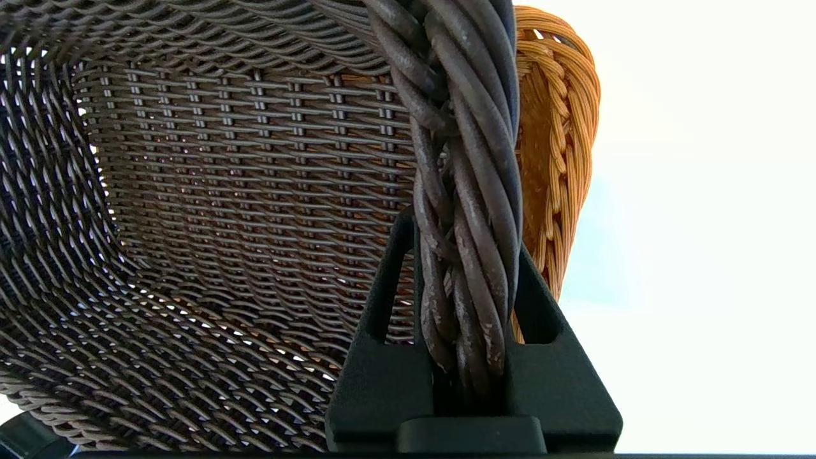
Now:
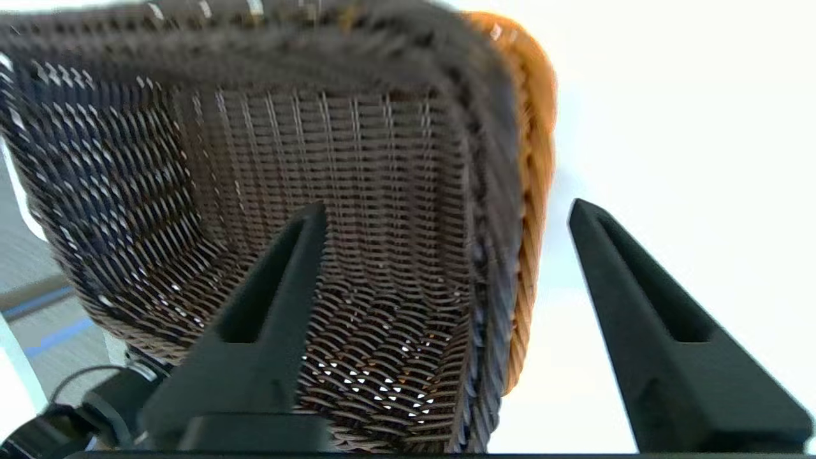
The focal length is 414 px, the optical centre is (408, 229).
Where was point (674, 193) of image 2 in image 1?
[688, 184]
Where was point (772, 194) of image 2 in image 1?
[792, 186]
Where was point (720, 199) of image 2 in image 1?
[735, 191]
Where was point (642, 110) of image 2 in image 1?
[658, 96]
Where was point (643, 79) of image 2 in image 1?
[661, 63]
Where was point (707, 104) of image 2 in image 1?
[728, 90]
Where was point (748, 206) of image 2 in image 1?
[764, 199]
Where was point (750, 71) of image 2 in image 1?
[778, 56]
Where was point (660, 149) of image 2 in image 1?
[675, 138]
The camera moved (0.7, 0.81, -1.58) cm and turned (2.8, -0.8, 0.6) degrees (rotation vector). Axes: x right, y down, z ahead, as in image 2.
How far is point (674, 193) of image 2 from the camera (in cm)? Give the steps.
Same point in image 1: (688, 184)
Lens distortion: small
With the camera's turn undone = (688, 184) rotated by (-2.8, 0.8, -0.6) degrees = (695, 201)
Shift in x = 695 - 674 = 21 px
Pixels from centre = 695 - 408 = 287 px
Depth = (focal length · move right - pixels from centre · move ahead) / shift = (414 · 0.7 - 287 · (-1.58)) / 21 = (289.8 - (-453.46)) / 21 = 743.26 / 21 = 35.4 cm
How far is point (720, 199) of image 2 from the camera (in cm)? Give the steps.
Same point in image 1: (735, 191)
Lens distortion: small
With the camera's turn undone = (735, 191) rotated by (-2.8, 0.8, -0.6) degrees = (743, 208)
Shift in x = 743 - 720 = 23 px
Pixels from centre = 743 - 408 = 335 px
Depth = (focal length · move right - pixels from centre · move ahead) / shift = (414 · 0.7 - 335 · (-1.58)) / 23 = (289.8 - (-529.3)) / 23 = 819.1 / 23 = 35.6 cm
